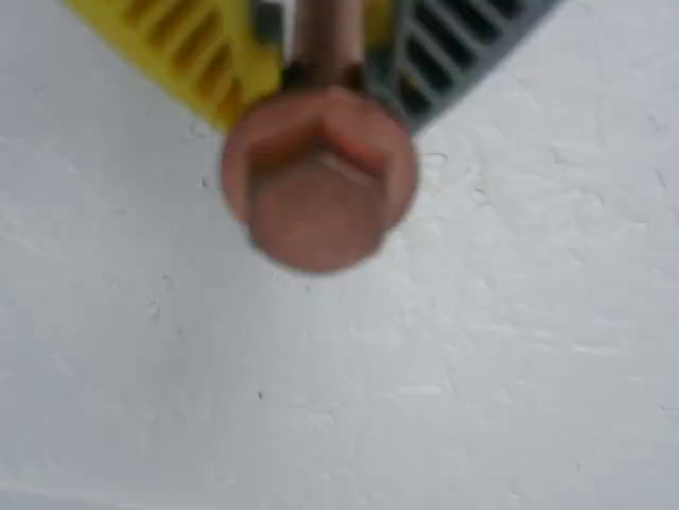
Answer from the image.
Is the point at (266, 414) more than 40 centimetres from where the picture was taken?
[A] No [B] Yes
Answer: A
